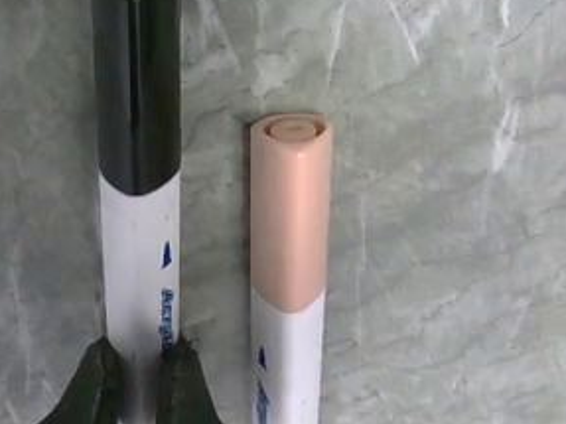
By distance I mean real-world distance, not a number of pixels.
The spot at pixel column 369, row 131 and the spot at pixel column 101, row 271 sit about 0.052 meters from each other.
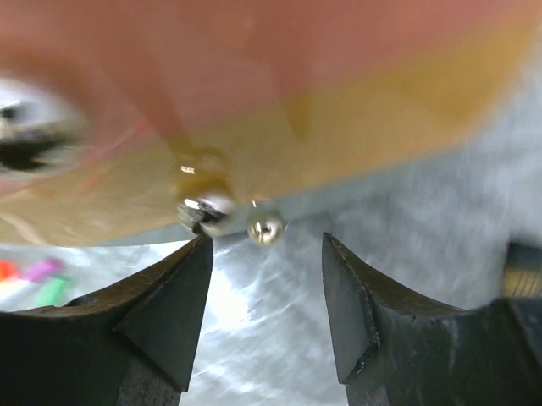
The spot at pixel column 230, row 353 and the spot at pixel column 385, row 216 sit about 0.154 meters from each other.
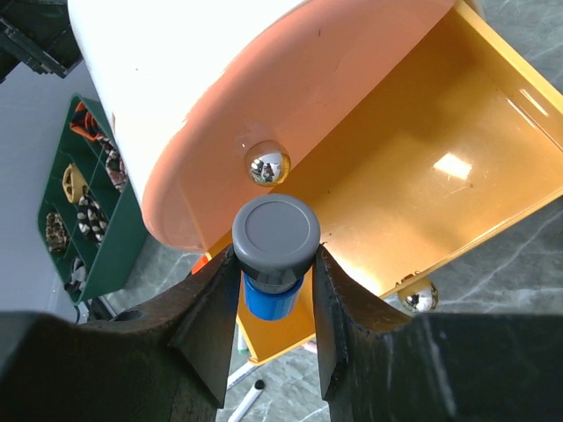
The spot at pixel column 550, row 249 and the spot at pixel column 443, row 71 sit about 0.170 meters from each other.
